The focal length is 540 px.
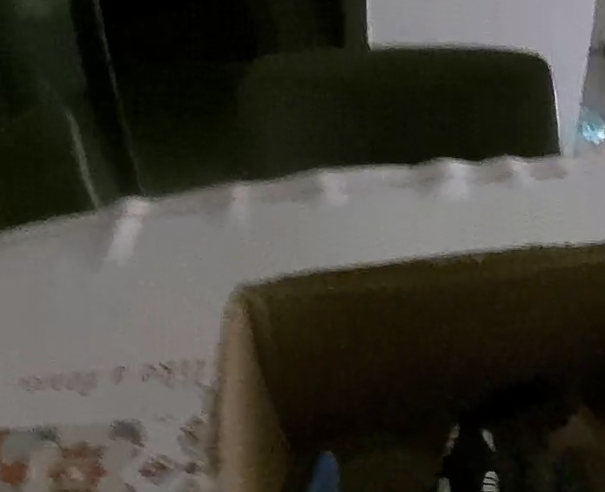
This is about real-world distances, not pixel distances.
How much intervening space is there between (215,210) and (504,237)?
29.2 cm

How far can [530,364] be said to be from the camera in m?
0.24

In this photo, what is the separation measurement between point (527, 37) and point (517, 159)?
2.933 ft

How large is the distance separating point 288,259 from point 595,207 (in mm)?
304

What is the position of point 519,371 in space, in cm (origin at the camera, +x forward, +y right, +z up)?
(24.3, 10.6, -6.1)

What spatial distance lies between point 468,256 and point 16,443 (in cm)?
36.4

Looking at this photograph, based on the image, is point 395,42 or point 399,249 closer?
point 399,249

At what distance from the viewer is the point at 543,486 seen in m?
0.25

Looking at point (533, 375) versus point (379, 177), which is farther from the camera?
point (379, 177)

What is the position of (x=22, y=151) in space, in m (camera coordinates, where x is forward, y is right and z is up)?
(0.622, -0.370, 0.129)

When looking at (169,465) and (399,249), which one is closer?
(169,465)

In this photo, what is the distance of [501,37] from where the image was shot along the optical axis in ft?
4.13

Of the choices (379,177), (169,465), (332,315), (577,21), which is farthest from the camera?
(577,21)

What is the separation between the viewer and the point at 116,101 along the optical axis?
149.4cm

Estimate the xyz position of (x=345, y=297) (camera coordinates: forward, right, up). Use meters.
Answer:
(0.211, 0.017, -0.020)

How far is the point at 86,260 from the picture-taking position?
53.0 cm

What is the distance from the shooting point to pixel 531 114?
557mm

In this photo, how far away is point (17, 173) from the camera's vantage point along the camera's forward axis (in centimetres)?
62.7

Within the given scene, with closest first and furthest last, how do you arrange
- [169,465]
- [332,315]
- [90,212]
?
1. [332,315]
2. [169,465]
3. [90,212]

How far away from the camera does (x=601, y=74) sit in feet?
9.07

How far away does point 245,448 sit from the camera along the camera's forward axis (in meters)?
0.17

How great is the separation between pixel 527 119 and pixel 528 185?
0.09m

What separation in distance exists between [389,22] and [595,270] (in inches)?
47.18
